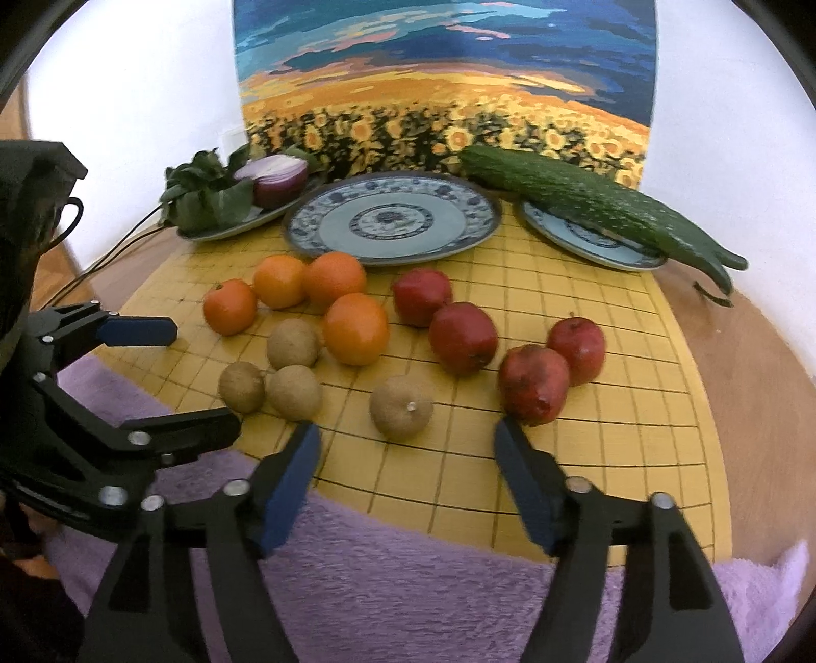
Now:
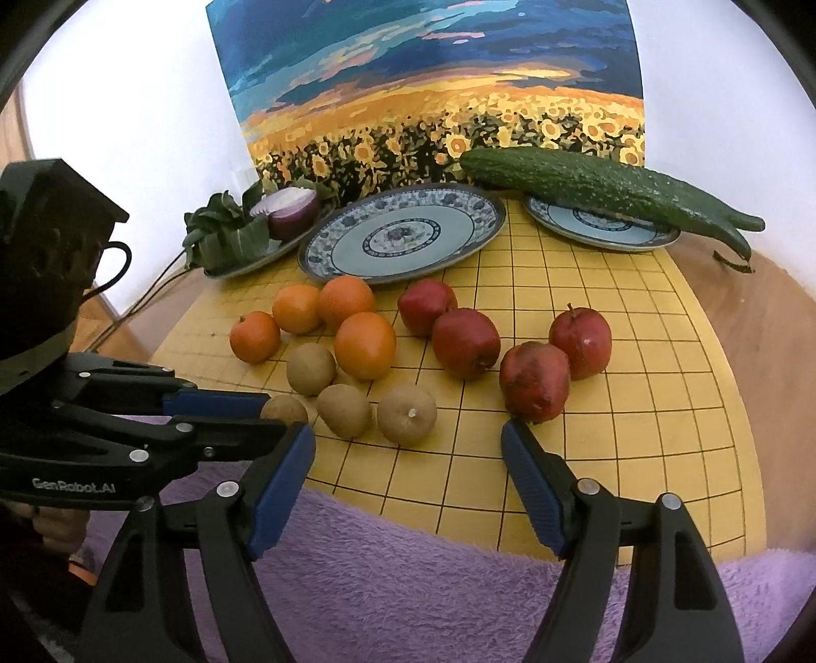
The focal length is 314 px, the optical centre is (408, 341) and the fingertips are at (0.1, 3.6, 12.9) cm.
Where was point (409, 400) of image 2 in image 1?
[406, 392]
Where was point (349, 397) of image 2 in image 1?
[334, 382]
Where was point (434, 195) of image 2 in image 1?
[428, 184]
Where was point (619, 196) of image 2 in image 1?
[615, 215]
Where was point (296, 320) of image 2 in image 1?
[278, 293]
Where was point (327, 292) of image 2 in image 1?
[317, 268]
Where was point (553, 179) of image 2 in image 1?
[553, 187]
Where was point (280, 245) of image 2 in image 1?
[261, 212]
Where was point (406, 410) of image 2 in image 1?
[403, 403]
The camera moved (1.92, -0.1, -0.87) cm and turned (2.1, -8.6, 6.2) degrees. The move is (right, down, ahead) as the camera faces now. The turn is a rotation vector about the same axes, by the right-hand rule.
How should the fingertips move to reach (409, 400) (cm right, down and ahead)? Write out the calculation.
Match in image 1: (406, 392)
Lens distortion: small
With the camera's turn undone = (406, 392) rotated by (-2.1, 8.6, -6.2) degrees = (460, 402)
Disparity in x = 460 - 409 = 51 px
Pixels from centre = 460 - 408 = 52 px
Depth = (focal length × move right - pixels from centre × move ahead) / disparity = (314 × 1.92 - 52 × (-0.87)) / 51 = (602.88 - (-45.24)) / 51 = 648.12 / 51 = 12.7 cm
Right of the camera = (x - centre x) × depth / focal length = (409 - 408) × 12.7 / 314 = 0.0 cm
Down from the camera = (y - centre y) × depth / focal length = (400 - 341) × 12.7 / 314 = 2.4 cm
From the fingertips = (right, down, depth) - fingertips = (0.0, 2.4, 12.7) - (0.1, 3.6, 12.9) = (-0.1, -1.2, -0.2) cm
If I closed now, would that point be between the fingertips? maybe
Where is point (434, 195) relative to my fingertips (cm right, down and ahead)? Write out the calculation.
Match in image 1: (428, 184)
Lens distortion: too large to triangulate
Estimated depth ≈ 29.2 cm
Right of the camera ≈ 2.6 cm
Down from the camera ≈ -14.8 cm
From the fingertips = (right, down, depth) - fingertips = (2.6, -14.8, 29.2) - (0.1, 3.6, 12.9) = (2.5, -18.4, 16.3) cm
If I closed now, would that point be between the fingertips? no
